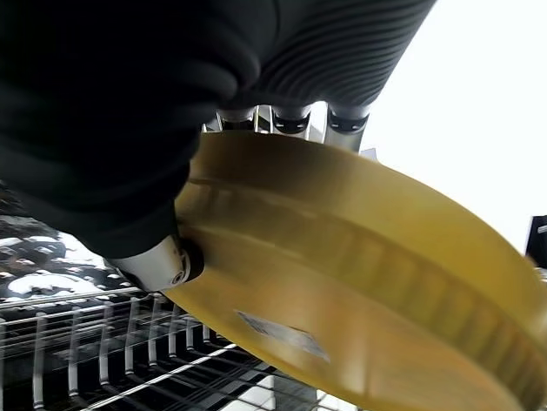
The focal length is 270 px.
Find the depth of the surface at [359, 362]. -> 12.9 cm
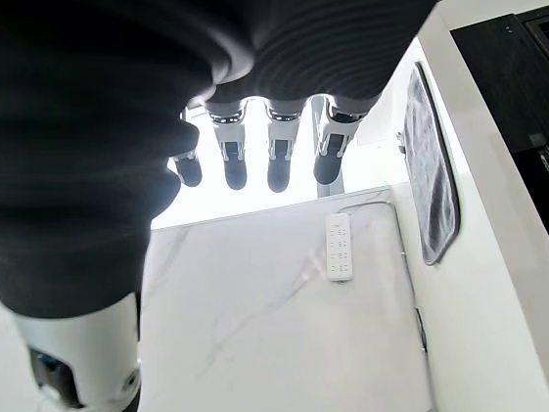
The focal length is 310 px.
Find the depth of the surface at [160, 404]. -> 79.1 cm
